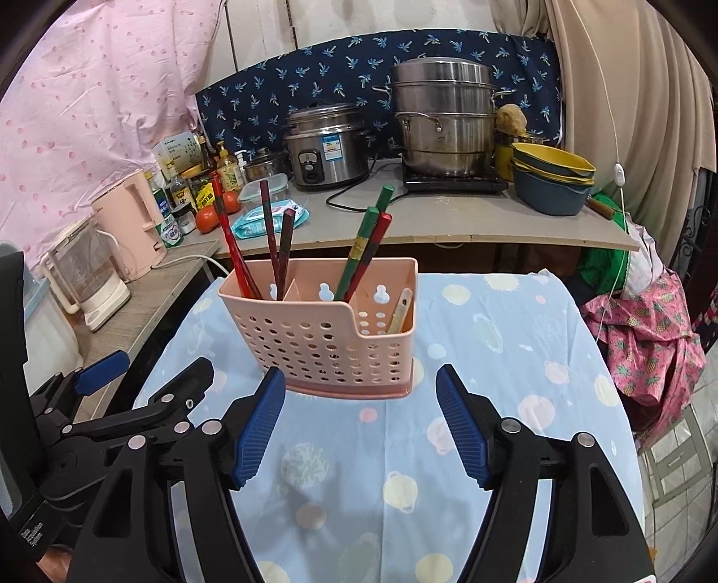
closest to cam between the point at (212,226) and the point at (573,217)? That would be the point at (573,217).
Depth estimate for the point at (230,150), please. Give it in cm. Somewhere near 99.5 cm.
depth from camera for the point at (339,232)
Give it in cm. Estimated at 56.9 cm.
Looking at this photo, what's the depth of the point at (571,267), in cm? 62.9 cm from the camera.
